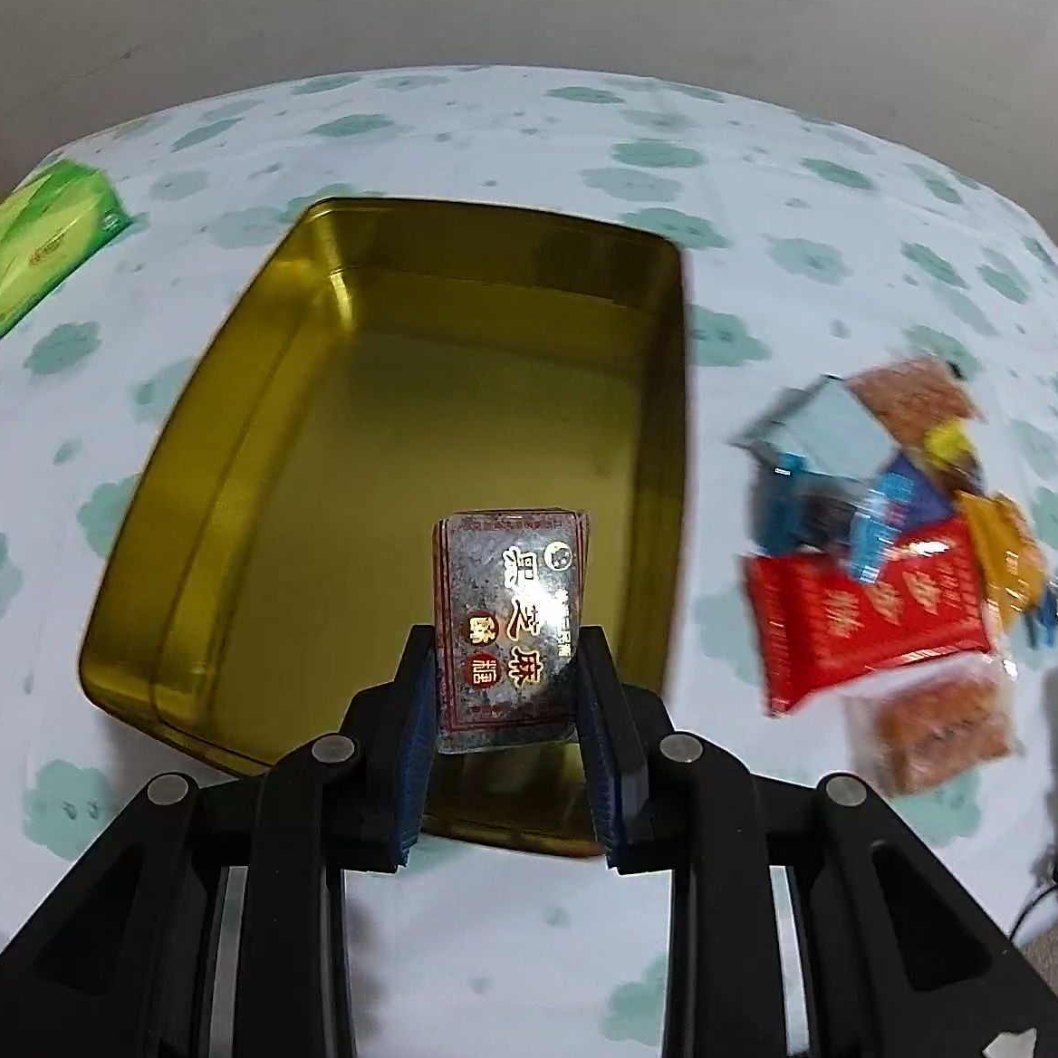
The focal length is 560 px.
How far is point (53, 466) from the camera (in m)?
0.218
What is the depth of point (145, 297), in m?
0.271
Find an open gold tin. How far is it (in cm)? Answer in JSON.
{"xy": [222, 466], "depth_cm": 20.4}
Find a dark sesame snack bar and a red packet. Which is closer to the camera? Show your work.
Dark sesame snack bar: at (512, 610), depth ≈ 11.4 cm
Red packet: at (865, 620), depth ≈ 17.6 cm
Compare the depths: 11.4 < 17.6
Answer: dark sesame snack bar
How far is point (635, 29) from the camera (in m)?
0.803
